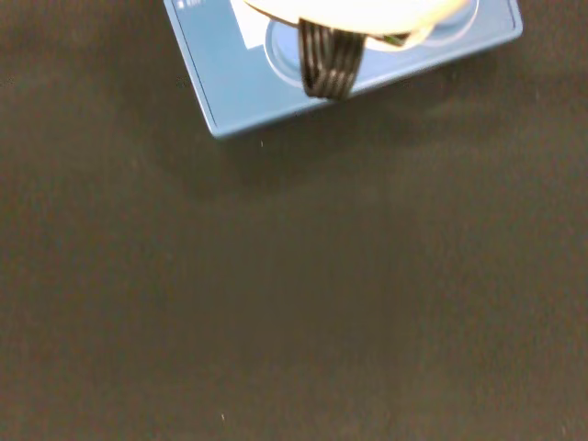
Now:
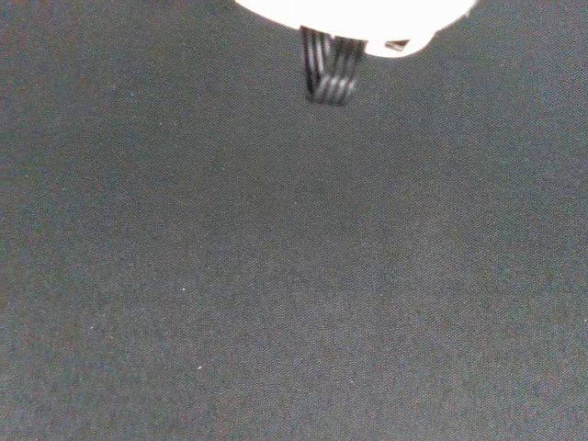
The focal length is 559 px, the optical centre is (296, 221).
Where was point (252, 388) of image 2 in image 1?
out of view
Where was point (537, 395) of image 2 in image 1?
out of view
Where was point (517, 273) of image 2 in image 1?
[500, 394]
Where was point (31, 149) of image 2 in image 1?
[101, 308]
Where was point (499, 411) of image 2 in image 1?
out of view
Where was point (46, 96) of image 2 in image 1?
[114, 267]
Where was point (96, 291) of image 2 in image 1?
[147, 425]
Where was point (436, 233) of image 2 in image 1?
[429, 362]
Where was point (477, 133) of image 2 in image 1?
[452, 279]
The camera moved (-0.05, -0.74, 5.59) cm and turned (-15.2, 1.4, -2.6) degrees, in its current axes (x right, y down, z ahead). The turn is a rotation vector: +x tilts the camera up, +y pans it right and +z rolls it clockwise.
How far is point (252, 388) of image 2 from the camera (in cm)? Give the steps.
Same point in image 1: out of view, so can't triangulate
Depth ≈ 21.7 cm
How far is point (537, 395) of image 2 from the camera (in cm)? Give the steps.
Same point in image 1: out of view, so can't triangulate
Depth ≈ 21.5 cm
